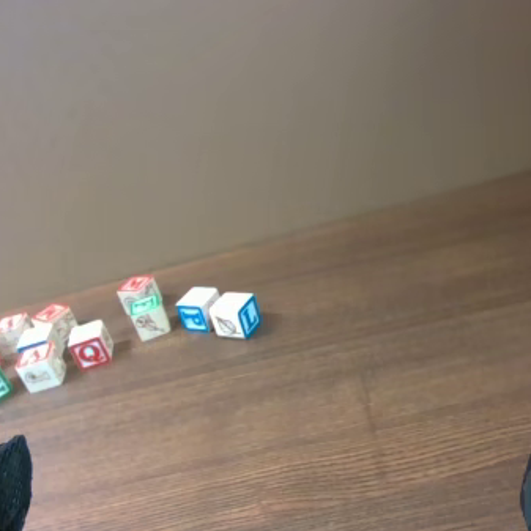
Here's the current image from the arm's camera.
[INFO] the red-lettered cube @ [90, 344] width (real): 3.6 centimetres
[INFO] the white cube @ [38, 364] distance from viewpoint: 44.7 centimetres
[INFO] object width the white cube @ [38, 364]: 3.8 centimetres
